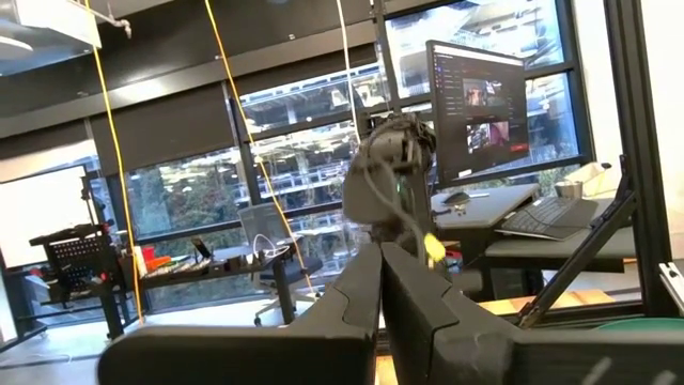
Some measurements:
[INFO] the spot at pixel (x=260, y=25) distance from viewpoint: 3.2m
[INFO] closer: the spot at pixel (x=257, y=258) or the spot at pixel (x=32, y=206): the spot at pixel (x=257, y=258)
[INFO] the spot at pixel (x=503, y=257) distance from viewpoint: 0.9m
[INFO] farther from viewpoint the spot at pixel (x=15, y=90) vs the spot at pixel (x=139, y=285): the spot at pixel (x=15, y=90)
